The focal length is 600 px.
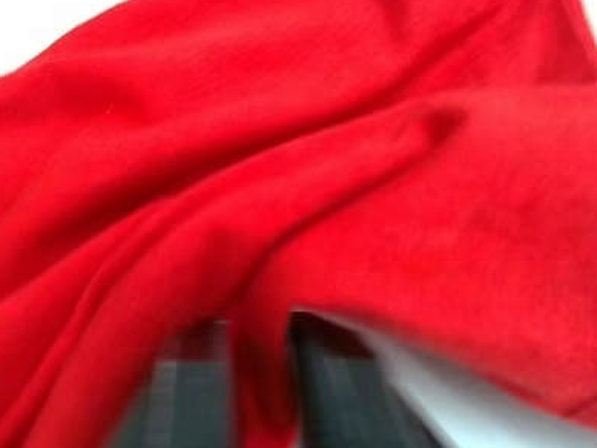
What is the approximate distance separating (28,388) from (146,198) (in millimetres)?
37

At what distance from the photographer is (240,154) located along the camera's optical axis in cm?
10.1

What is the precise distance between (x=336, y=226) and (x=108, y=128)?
0.046 meters

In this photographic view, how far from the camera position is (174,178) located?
0.100 meters

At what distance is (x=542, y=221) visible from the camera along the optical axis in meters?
0.088

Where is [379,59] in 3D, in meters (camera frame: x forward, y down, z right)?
(0.106, -0.028, 0.013)

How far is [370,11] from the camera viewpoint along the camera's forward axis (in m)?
0.108

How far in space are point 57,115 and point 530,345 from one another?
3.43 inches

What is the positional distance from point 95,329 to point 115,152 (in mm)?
31

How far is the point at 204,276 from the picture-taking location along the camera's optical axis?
0.088m

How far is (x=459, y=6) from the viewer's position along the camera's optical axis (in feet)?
0.359

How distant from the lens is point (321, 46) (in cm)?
10.6

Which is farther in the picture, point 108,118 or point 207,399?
point 108,118

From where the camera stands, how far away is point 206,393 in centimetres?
6.9

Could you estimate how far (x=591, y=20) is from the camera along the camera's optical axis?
12.4cm

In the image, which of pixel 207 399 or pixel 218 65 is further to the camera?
pixel 218 65

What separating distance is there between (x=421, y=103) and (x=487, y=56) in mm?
21

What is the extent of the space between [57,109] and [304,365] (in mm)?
68

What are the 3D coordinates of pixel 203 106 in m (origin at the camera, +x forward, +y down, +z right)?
(0.104, -0.020, -0.017)

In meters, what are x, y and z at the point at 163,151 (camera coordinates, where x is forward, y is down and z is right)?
(0.099, -0.012, -0.023)
